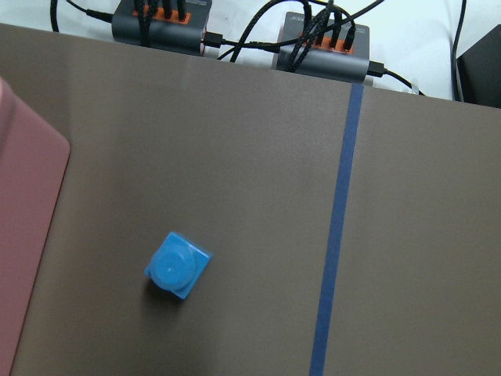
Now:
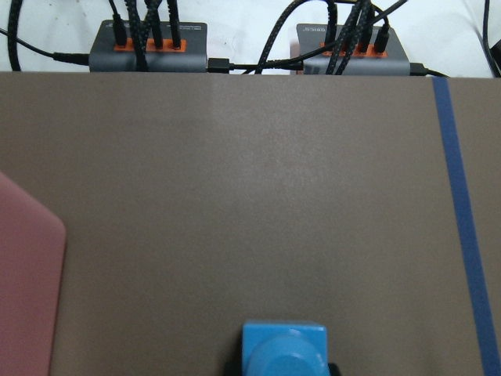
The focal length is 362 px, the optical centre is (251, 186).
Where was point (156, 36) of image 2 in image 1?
[165, 7]
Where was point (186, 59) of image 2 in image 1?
[187, 30]
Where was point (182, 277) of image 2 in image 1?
[140, 193]
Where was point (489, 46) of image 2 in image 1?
[456, 56]
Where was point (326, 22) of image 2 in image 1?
[316, 11]
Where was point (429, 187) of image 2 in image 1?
[324, 166]
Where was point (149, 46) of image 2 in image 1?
[160, 15]
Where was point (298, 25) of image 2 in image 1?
[287, 13]
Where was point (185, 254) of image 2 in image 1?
[145, 179]
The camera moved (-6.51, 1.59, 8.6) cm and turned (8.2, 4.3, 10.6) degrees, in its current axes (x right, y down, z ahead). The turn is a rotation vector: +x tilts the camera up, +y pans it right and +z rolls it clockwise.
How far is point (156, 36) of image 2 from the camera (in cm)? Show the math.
Match in image 1: (165, 7)
Lens distortion: small
Corrected for the turn = (165, 7) rotated by (-8.2, -4.3, -10.6) degrees = (115, 84)
Shift in y = 84 - 36 = 48 px
Pixels from centre = 84 - 186 = -102 px
Depth = (focal length × move down - pixels from centre × move ahead) / shift = (362 × 1.59 - (-102) × 8.6) / 48 = (575.58 - (-877.2)) / 48 = 1452.78 / 48 = 30.3 cm
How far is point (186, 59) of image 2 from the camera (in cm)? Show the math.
Match in image 1: (187, 30)
Lens distortion: small
Corrected for the turn = (187, 30) rotated by (-8.2, -4.3, -10.6) degrees = (140, 102)
Shift in x = 140 - 186 = -46 px
Pixels from centre = 140 - 251 = -111 px
Depth = (focal length × move right - pixels from centre × move ahead) / shift = (362 × (-6.51) - (-111) × 8.6) / (-46) = (-2356.62 - (-954.6)) / (-46) = -1402.02 / (-46) = 30.5 cm
